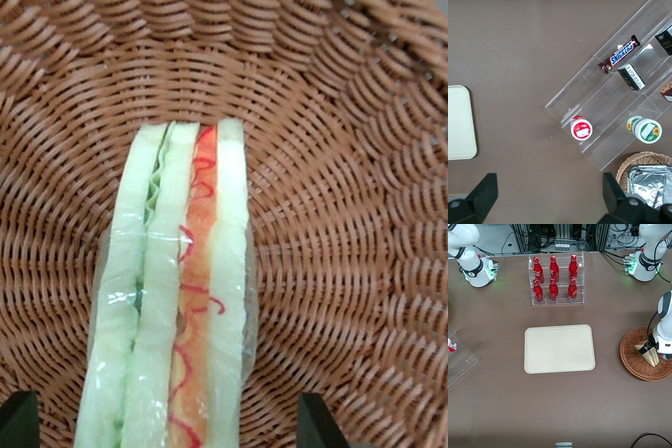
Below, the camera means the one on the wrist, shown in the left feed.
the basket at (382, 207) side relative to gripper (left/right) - right
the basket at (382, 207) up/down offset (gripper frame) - 0.068 metres up
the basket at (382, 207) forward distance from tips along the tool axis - 0.063 metres
